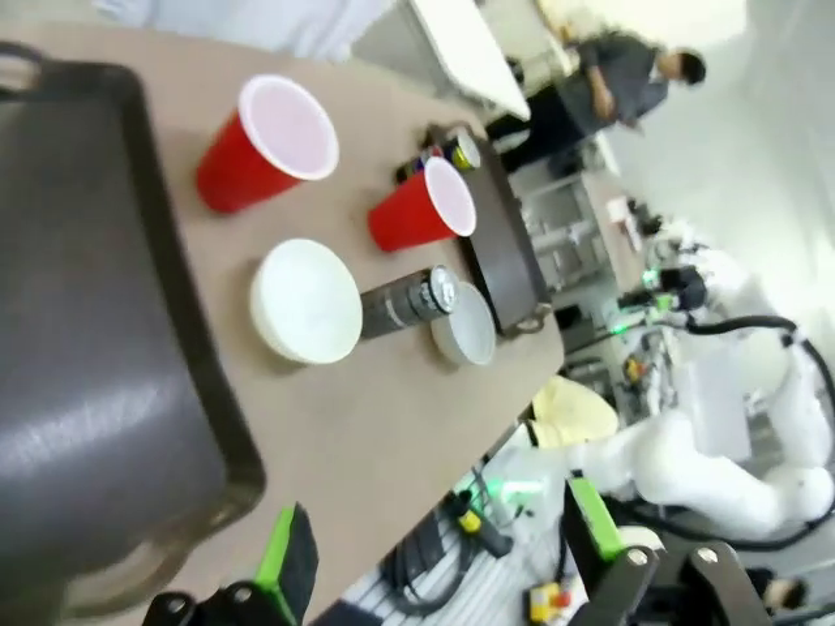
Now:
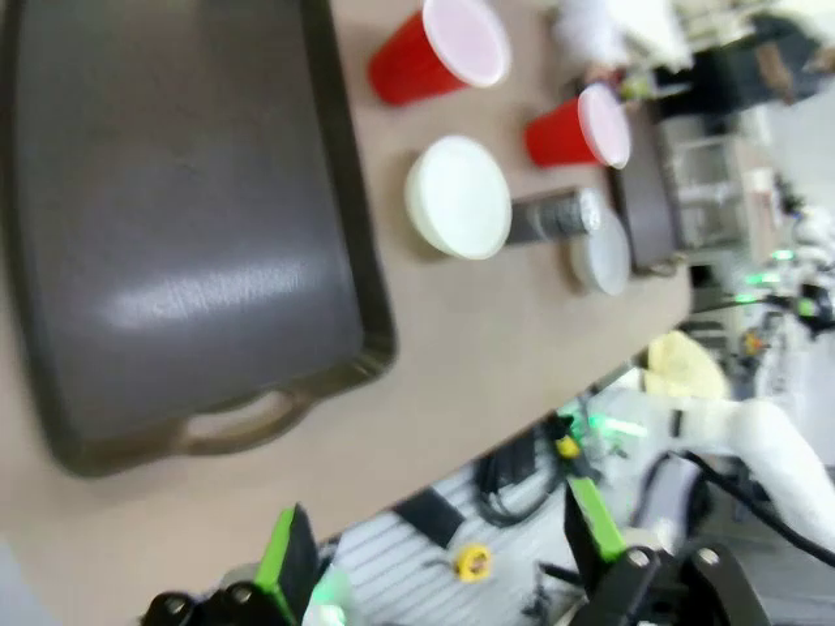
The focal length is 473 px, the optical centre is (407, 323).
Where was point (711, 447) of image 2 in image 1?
[615, 480]
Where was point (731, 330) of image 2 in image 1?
[611, 361]
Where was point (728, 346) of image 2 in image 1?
[612, 376]
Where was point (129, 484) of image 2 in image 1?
out of view
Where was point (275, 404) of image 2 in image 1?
[147, 557]
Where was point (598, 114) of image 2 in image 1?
[441, 186]
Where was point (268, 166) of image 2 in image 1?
[99, 300]
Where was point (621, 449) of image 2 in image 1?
[527, 508]
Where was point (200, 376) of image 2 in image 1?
[67, 539]
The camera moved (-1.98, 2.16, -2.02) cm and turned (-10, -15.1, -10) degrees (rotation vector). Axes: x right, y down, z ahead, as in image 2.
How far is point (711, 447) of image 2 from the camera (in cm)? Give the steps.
In image 1: (615, 480)
Lens distortion: too large to triangulate
Depth ≈ 75.2 cm
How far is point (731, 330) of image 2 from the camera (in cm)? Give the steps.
In image 1: (611, 361)
Lens distortion: too large to triangulate
Depth ≈ 222.1 cm
